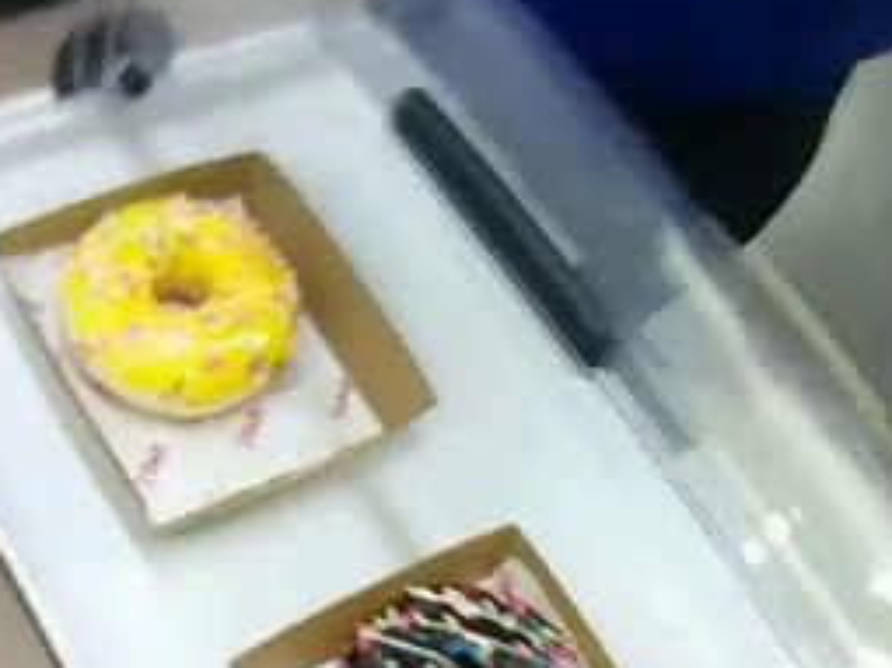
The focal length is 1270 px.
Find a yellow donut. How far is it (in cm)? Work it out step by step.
Pixel: (180, 299)
Edges: (64, 306), (299, 306)
Size in the image = 299 - 64 = 235 px
Actual size ≈ 9.1 cm
Depth = focal length · actual size / size in the image = 1270 · 9.1 / 235 = 49.2 cm
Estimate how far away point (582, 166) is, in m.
0.360
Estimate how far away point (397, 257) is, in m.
0.567
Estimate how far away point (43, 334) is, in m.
0.476
